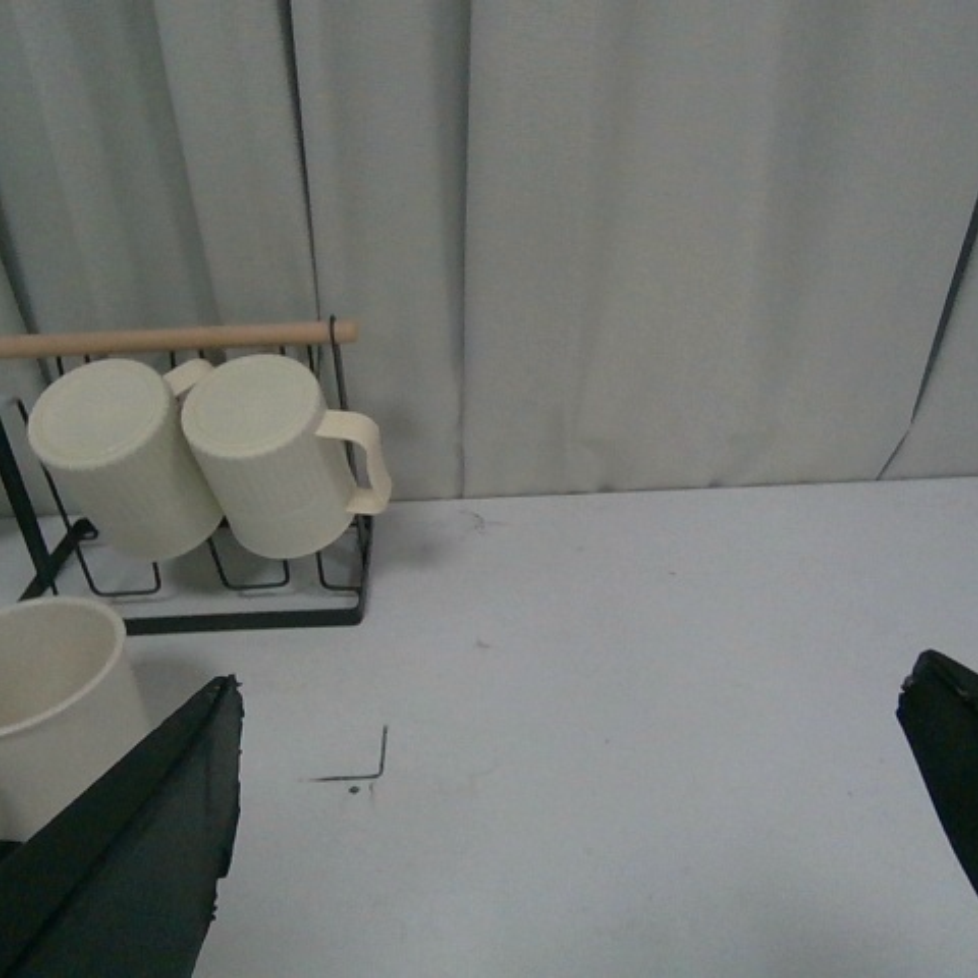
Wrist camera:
Would the cup sit on the right once the photo is rotated through 180 degrees?
Yes
Between the cup and the image centre, which has the smaller pixel x-coordinate, the centre or the object?
The object
